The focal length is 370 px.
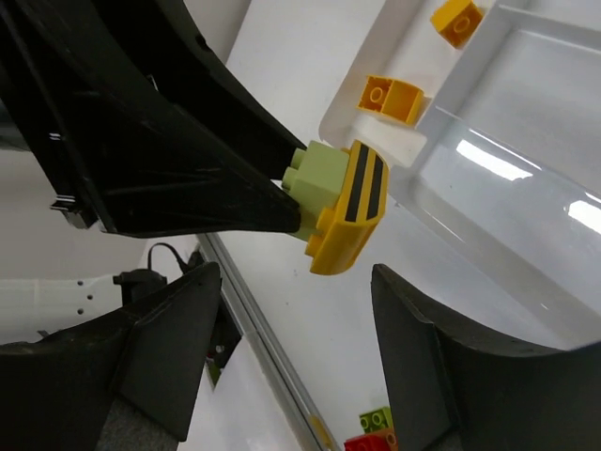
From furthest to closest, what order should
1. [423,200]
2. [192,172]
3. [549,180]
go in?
[423,200] → [549,180] → [192,172]

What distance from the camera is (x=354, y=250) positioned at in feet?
0.48

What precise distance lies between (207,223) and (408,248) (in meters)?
0.23

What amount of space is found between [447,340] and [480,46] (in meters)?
0.28

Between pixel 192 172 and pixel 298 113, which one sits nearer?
pixel 192 172

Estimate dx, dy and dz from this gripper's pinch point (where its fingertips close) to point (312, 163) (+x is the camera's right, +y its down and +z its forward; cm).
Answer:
(0.7, -4.4, 0.6)

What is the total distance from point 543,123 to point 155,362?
29.0 cm

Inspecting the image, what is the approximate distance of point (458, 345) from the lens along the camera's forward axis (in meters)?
0.07

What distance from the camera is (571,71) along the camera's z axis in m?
0.25

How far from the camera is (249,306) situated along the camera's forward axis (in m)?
0.52

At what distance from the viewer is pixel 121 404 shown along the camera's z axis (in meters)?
0.07

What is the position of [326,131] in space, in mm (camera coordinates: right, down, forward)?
(18, -97, 391)

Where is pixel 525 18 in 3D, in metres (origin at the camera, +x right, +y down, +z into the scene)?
(0.159, -0.150, 0.268)

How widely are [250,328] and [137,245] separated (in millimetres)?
428

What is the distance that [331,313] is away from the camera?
40.2 cm

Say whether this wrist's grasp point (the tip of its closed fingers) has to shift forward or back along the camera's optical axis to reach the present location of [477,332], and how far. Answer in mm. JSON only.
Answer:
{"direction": "back", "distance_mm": 70}

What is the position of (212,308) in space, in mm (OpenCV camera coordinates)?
(-36, 32, 138)

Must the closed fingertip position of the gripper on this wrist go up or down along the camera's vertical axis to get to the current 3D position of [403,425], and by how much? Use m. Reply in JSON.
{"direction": "down", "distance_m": 0.035}

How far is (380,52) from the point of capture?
0.37m

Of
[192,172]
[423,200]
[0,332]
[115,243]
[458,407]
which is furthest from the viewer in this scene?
[115,243]

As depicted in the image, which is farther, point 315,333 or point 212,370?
point 212,370

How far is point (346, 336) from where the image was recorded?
0.38 metres

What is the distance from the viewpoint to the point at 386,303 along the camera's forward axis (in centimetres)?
11.8

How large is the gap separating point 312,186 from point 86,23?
0.09 metres

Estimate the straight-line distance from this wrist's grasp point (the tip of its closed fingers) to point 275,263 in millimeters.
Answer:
338

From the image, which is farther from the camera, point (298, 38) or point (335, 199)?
point (298, 38)

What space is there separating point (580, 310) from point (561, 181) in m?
0.09
